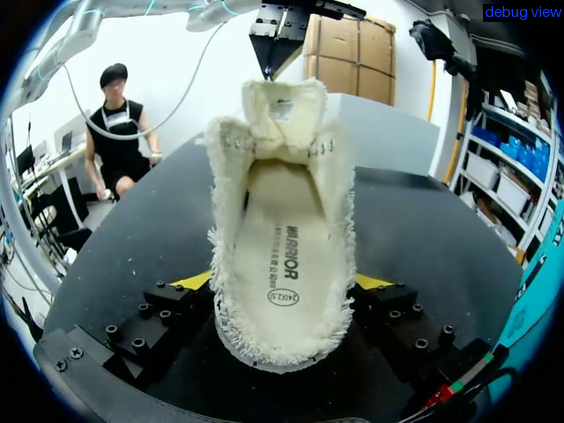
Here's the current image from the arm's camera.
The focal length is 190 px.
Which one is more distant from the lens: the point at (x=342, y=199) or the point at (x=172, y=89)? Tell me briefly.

Farther: the point at (x=172, y=89)

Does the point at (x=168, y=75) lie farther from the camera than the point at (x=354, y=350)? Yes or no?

yes

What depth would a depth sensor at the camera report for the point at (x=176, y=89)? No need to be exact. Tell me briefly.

Roughly 45 inches from the viewpoint.

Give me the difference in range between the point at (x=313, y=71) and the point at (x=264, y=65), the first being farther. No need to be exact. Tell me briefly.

39 inches farther.

